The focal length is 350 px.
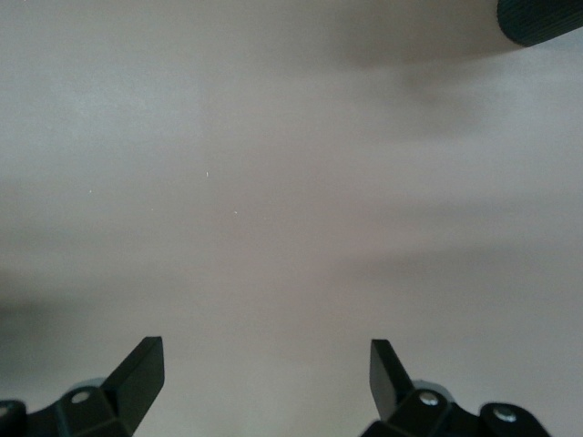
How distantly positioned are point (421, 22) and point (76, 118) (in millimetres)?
489

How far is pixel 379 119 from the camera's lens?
0.491 m

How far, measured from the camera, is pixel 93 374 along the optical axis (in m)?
0.577

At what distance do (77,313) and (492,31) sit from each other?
28.82 inches

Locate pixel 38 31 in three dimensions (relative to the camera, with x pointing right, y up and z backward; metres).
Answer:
(-0.339, 0.251, -0.464)

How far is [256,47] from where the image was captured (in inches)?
18.50

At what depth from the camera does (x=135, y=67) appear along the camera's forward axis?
0.474 m

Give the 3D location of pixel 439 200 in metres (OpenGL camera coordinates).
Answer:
(0.214, 0.028, -0.516)

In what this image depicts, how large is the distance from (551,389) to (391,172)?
0.463 metres

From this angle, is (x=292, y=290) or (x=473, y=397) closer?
(x=292, y=290)

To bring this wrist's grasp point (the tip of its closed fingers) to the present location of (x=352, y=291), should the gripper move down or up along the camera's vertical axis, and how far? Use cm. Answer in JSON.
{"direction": "down", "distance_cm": 5.2}

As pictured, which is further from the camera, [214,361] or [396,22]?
[214,361]

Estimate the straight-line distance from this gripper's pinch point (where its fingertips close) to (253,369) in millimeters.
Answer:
454

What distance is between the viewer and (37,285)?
0.542 m

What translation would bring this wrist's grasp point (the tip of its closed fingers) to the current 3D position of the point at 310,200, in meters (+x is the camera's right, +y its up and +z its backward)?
(0.035, 0.088, -0.351)

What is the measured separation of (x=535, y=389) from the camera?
58.4cm

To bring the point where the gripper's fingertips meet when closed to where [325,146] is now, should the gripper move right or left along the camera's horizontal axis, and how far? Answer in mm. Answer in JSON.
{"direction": "right", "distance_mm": 56}

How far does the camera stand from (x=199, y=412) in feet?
1.948

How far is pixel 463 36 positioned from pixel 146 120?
17.56 inches

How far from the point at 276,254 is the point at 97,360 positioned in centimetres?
34.6

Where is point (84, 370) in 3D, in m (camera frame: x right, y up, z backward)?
(-0.345, -0.248, -0.575)

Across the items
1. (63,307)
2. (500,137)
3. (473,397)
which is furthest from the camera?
(473,397)

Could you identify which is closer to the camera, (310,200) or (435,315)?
(310,200)

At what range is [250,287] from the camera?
0.544 m

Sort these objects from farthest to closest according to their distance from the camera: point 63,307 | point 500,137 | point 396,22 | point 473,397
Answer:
point 473,397 > point 63,307 > point 500,137 > point 396,22

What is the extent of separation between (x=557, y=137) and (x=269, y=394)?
0.591 m

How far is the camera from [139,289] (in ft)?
1.787
